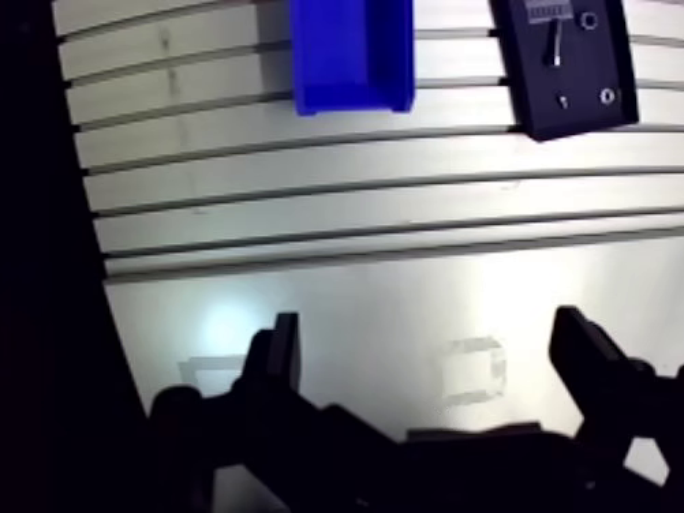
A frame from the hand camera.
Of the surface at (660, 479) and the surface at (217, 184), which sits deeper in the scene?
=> surface at (660, 479)
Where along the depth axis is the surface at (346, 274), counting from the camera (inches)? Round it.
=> 22
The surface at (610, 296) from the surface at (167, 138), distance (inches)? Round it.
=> 21
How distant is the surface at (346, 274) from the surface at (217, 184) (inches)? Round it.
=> 6
